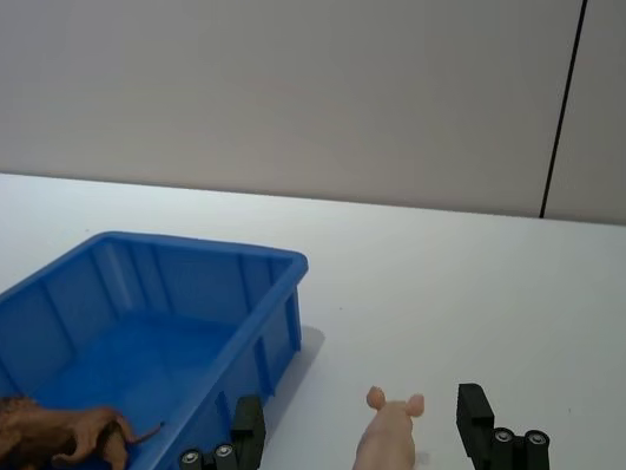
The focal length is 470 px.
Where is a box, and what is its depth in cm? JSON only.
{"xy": [268, 320], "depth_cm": 27.3}
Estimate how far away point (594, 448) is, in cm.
27.0
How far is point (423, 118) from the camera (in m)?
0.504
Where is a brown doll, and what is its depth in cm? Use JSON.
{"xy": [48, 438], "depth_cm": 25.2}
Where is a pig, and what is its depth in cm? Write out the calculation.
Pixel: (384, 454)
Endpoints: (359, 442), (415, 451)
Span in pixels = sqrt((415 - 359)**2 + (451 - 442)**2) = 57 px
Real span ~ 2.7 cm
Distance from the camera = focal length * real span / span in pixels = 470 * 2.7 / 57 = 22.3 cm
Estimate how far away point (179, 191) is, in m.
0.611
